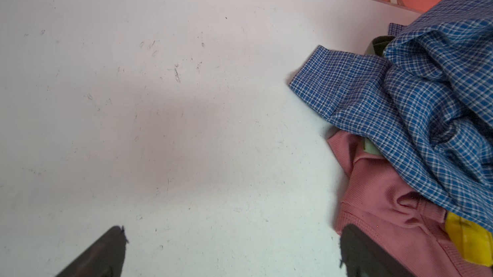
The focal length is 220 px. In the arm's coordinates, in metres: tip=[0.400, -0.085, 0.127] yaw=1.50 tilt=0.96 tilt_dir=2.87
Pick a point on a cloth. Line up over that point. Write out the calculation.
Cloth: pixel (448, 103)
Going straight down, the gripper lands at: (192, 238)
Gap right in the image ≈ 0.219 m
Gap up in the image ≈ 0.104 m
Image right, in the arm's axes = (cos(yaw), sin(yaw)) = (cos(1.50), sin(1.50)) = (0.071, 0.997)
Image up, in the arm's axes = (-sin(yaw), cos(yaw)) = (-0.997, 0.071)
Move = gap right * image right + gap up * image up = 0.219 * (0.071, 0.997) + 0.104 * (-0.997, 0.071) = (-0.088, 0.226) m
New position = tip + move = (0.400, -0.085) + (-0.088, 0.226) = (0.312, 0.141) m
Distance to move = sqrt((-0.088)^2 + 0.226^2) = 0.243 m
Lined up before moving (within 0.02 m)? 0.243 >= 0.02, so no
